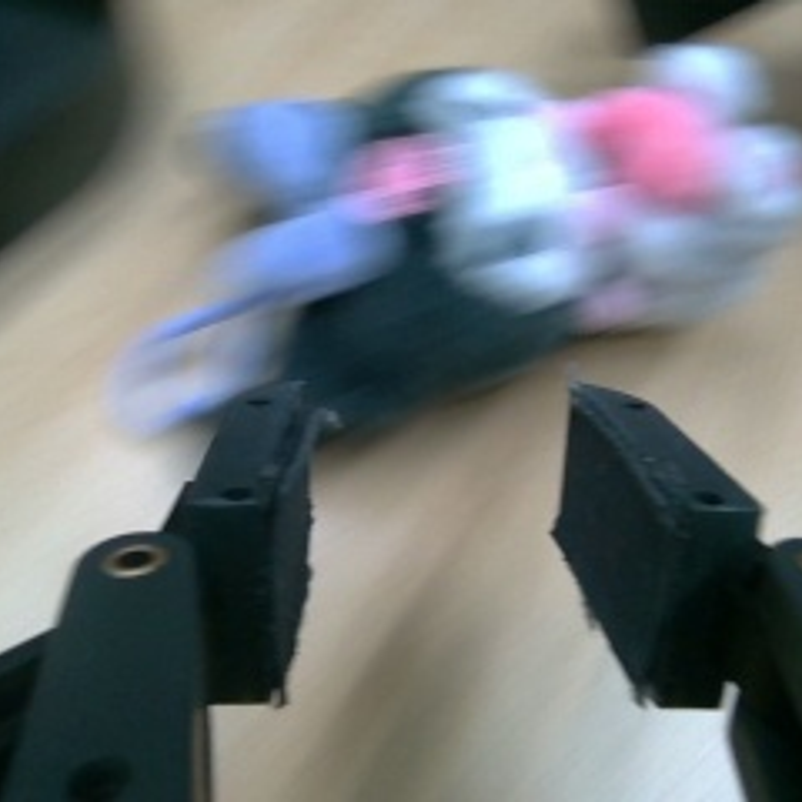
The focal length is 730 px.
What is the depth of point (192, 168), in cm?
20.9
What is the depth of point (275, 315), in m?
0.15
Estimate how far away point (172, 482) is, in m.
0.15
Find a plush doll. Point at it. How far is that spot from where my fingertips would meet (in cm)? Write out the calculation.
Where the fingertips would meet: pixel (429, 449), depth ≈ 11.4 cm
Plush doll: pixel (499, 218), depth ≈ 13.7 cm
Ahead = object depth - fingertip depth = 13.7 - 11.4 = 2.3 cm
Right of the fingertips ≈ 1.5 cm
Down from the fingertips ≈ -4.2 cm
Total distance = √(ahead² + right² + down²) = √(2.3² + 1.5² + (-4.2)²) = 5.0 cm
